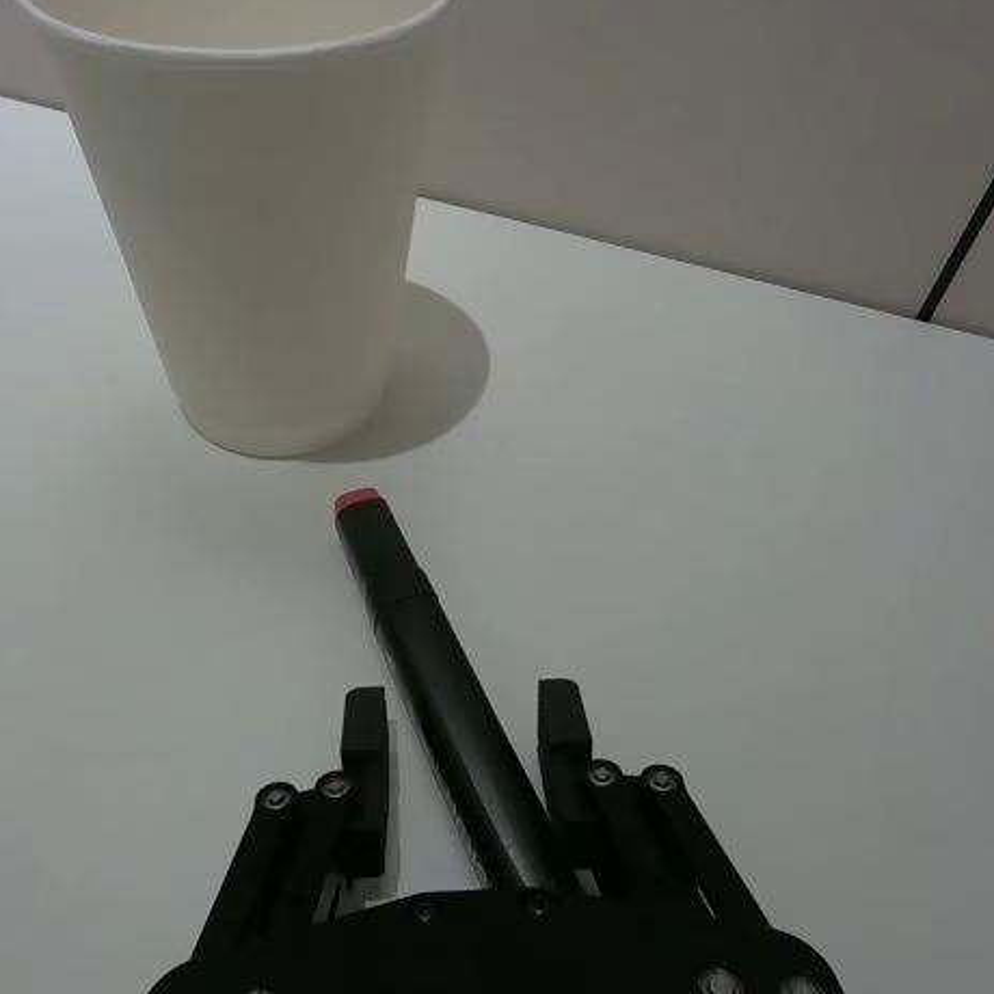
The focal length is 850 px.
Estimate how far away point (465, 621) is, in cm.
21.0
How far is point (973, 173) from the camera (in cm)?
26.5
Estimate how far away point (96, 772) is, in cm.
18.1
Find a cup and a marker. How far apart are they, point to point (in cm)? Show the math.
Cup: at (247, 91), depth ≈ 15.7 cm
Marker: at (498, 804), depth ≈ 15.6 cm
Offset in the image plane ≈ 14.0 cm
Depth offset = 15.7 − 15.6 = 0.1 cm
Straight-line distance = √(offset in the image plane² + depth offset²) = √(14.0² + 0.1²) = 14.0 cm
